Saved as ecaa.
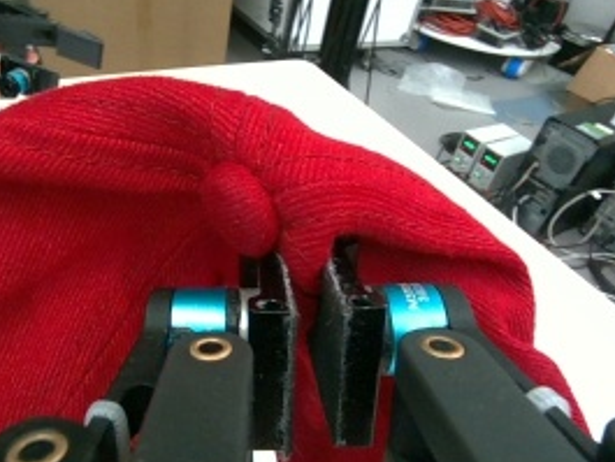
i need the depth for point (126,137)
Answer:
98 mm.
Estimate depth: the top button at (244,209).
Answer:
94 mm.
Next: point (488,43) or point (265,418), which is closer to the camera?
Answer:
Point (265,418).
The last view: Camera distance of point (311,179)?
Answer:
95 mm.
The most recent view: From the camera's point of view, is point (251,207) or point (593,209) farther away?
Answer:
Point (593,209).
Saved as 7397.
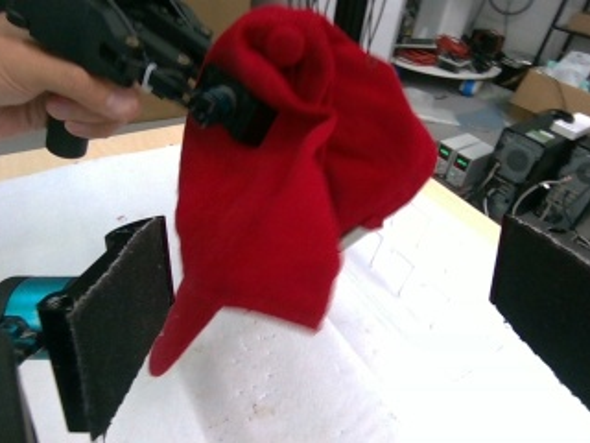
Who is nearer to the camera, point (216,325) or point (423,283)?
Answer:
Point (216,325).
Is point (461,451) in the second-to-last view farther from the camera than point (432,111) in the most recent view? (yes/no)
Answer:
No.
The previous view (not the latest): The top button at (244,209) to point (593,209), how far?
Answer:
1879 mm.
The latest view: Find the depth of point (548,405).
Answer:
322 mm.
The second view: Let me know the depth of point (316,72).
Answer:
164 mm.
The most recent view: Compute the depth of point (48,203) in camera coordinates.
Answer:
443 mm.
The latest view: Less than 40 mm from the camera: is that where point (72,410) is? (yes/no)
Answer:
No.
